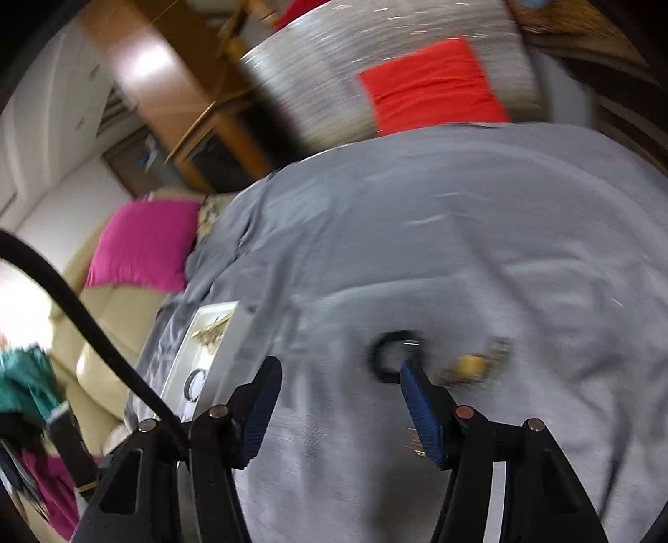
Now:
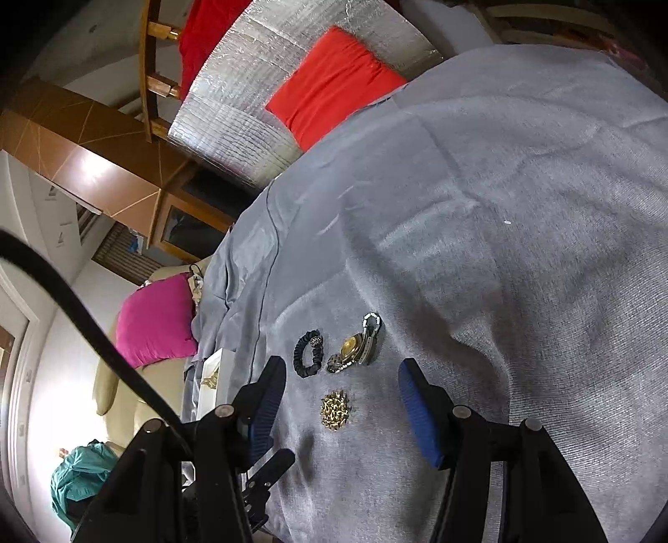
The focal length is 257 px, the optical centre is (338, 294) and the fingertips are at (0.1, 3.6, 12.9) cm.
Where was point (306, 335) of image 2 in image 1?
[396, 333]
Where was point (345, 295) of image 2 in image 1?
[454, 304]
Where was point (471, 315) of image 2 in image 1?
[601, 370]
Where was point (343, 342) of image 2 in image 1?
[454, 357]
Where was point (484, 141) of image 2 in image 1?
[605, 223]
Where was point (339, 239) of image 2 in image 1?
[448, 241]
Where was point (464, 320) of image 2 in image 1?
[595, 372]
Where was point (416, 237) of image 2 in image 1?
[547, 279]
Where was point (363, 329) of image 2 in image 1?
[488, 351]
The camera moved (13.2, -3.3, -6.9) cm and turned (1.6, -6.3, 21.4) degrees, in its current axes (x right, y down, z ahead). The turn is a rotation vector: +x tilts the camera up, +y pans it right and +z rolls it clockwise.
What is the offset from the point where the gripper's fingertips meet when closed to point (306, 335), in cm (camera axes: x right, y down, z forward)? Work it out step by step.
In image 1: (396, 333)
Lens distortion: small
With the camera's turn undone = (396, 333) rotated by (-1.6, 6.3, -21.4) degrees = (438, 312)
Shift in x = 438 - 306 = 132 px
Pixels from centre = 438 - 338 = 100 px
Depth = (focal length * move right - pixels from centre * move ahead) / shift = (257 * 13.2 - 100 * (-6.9)) / 132 = (3392.4 - (-690)) / 132 = 4082.4 / 132 = 30.9 cm
Right of the camera ~ -3.9 cm
Down from the camera ~ 5.1 cm
From the fingertips = (right, down, depth) - fingertips = (-3.9, 5.1, 30.9) - (0.1, 3.6, 12.9) = (-4.0, 1.5, 18.0) cm
Between the fingers? no
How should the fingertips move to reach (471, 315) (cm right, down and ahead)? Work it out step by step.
In image 1: (601, 370)
Lens distortion: too large to triangulate
Depth by eye ~ 15.7 cm
Right of the camera ~ 9.0 cm
Down from the camera ~ 1.4 cm
From the fingertips = (right, down, depth) - fingertips = (9.0, 1.4, 15.7) - (0.1, 3.6, 12.9) = (8.9, -2.2, 2.8) cm
Between the fingers? no
